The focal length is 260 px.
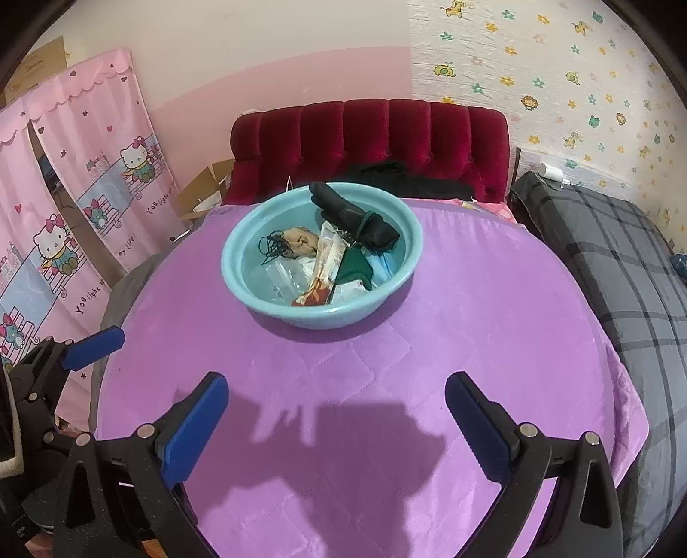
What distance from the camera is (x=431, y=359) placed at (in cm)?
30.5

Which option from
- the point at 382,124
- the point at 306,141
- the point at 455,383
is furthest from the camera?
the point at 306,141

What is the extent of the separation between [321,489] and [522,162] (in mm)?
1442

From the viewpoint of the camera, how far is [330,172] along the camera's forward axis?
40.41 inches

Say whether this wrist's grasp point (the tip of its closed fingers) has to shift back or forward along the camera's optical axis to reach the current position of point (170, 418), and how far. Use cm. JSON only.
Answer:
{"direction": "back", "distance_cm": 5.7}

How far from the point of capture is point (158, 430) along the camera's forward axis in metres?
0.067

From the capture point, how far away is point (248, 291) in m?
0.309

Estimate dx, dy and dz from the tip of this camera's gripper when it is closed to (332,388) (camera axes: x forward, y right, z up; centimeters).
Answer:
(17.2, -0.9, -7.1)

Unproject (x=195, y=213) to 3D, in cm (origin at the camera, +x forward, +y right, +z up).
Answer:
(106.2, -67.3, 39.6)

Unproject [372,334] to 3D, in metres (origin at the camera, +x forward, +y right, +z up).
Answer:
(0.341, 0.044, -0.048)

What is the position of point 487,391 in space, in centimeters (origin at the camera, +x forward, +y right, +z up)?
(26.4, 17.6, -11.2)

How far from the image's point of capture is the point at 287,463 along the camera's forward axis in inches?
9.77

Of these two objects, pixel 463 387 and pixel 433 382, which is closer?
pixel 463 387

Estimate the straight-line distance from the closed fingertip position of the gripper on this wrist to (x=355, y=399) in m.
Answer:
0.180

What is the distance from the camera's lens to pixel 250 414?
28.8 centimetres

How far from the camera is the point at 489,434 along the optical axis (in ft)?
0.232

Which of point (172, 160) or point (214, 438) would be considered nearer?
point (214, 438)

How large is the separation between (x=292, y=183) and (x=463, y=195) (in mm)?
706

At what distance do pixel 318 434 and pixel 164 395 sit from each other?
23.5 centimetres

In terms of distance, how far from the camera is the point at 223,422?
0.282m

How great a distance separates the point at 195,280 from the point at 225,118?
109.3 cm

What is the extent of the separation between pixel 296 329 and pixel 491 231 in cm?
39.5

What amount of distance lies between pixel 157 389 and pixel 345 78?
123.7cm

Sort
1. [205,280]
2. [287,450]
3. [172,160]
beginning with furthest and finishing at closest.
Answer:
[172,160]
[205,280]
[287,450]

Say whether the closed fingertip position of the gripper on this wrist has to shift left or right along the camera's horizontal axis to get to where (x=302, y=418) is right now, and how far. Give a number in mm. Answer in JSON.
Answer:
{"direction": "left", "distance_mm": 44}

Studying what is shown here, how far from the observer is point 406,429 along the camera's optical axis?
25.7 centimetres

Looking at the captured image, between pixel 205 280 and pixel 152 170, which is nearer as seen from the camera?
pixel 205 280
